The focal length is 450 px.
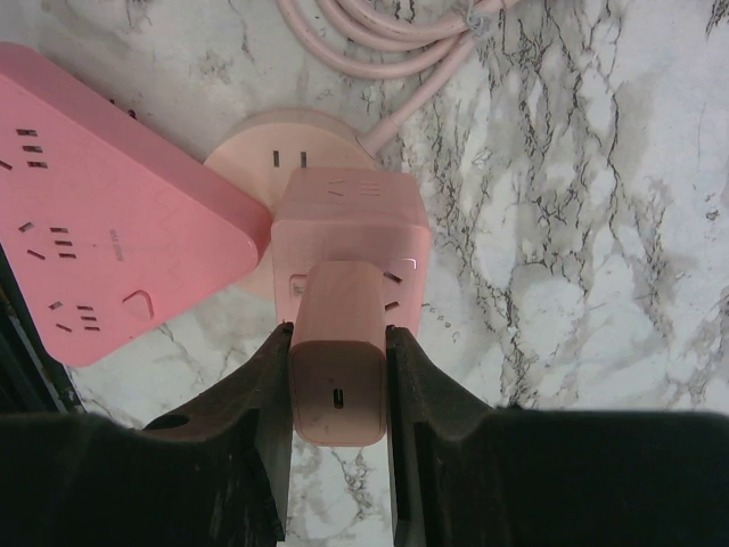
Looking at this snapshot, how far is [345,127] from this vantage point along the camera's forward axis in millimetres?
223

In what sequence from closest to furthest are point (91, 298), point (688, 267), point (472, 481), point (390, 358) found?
point (472, 481)
point (390, 358)
point (91, 298)
point (688, 267)

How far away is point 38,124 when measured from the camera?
17.0 cm

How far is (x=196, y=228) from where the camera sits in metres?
0.193

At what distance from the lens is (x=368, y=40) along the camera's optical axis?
0.670ft

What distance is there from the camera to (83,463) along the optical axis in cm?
3.9

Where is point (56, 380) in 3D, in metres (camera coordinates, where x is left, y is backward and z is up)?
(0.224, -0.317, -0.074)

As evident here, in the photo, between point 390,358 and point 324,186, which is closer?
point 390,358

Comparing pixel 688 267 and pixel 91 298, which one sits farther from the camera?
pixel 688 267

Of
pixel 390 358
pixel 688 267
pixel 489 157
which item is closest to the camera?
pixel 390 358

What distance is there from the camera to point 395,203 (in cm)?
17.7

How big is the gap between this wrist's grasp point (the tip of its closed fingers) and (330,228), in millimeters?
39

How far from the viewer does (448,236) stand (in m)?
0.263

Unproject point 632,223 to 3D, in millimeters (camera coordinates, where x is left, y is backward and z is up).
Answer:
(-157, -262, 31)

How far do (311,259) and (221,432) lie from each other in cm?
10.4

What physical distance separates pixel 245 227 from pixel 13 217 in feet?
0.323

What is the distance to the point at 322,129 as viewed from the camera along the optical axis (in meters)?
0.203

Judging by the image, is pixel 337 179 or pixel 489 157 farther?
pixel 489 157

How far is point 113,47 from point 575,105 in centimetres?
22.7

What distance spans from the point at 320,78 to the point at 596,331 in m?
0.241

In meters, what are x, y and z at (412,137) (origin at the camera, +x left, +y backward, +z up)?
(-0.023, -0.232, 0.073)

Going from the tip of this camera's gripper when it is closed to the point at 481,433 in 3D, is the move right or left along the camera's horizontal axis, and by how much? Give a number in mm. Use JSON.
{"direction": "right", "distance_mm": 16}

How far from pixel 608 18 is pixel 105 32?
0.766ft

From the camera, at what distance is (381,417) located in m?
0.130

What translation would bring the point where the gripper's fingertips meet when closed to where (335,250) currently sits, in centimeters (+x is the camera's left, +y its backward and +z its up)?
(0.6, -1.5, 2.9)

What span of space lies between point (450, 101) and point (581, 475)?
0.219 meters

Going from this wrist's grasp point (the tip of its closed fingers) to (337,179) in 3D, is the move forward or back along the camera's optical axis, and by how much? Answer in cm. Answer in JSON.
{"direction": "forward", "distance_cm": 4.5}
